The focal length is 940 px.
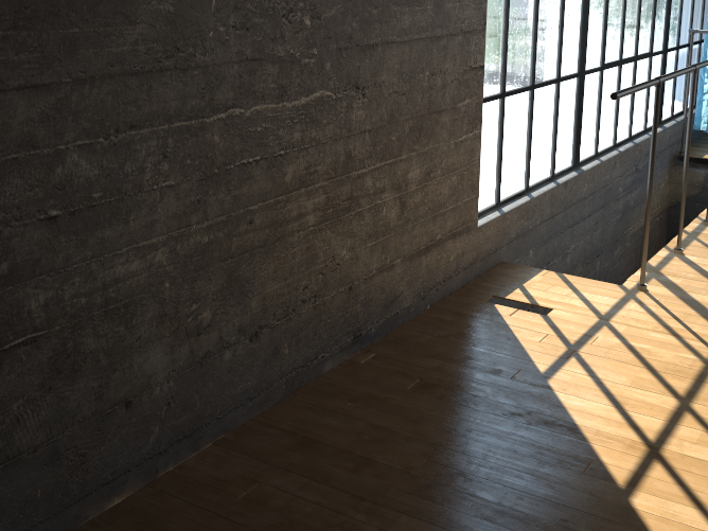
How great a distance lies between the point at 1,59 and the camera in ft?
5.82

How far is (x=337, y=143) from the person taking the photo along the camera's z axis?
2.77 meters

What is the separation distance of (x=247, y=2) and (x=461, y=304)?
5.19ft

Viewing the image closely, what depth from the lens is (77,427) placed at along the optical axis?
2.15 m

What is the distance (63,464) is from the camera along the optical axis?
213cm

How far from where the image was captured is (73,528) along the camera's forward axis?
220cm

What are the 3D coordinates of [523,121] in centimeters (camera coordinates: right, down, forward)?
(324, -275, 1762)

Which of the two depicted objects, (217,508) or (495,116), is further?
(495,116)

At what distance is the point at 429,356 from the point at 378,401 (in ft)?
1.14

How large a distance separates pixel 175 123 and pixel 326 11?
2.13ft

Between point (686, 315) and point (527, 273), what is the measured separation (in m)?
0.67

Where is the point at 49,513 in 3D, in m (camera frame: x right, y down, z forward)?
(-0.65, 0.52, 2.13)

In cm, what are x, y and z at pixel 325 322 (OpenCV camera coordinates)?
(-8, 17, 291)

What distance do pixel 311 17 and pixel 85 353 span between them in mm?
1069

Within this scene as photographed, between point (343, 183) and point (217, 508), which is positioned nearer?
point (217, 508)

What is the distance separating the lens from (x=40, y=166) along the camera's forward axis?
1.91 metres

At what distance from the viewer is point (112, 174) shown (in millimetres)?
2068

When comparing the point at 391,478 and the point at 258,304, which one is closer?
the point at 391,478

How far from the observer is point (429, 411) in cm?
271

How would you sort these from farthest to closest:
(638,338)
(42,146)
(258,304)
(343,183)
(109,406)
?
(638,338), (343,183), (258,304), (109,406), (42,146)

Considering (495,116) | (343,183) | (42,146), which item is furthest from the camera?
(495,116)

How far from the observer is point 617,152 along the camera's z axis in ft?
16.8

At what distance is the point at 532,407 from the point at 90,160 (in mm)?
1442
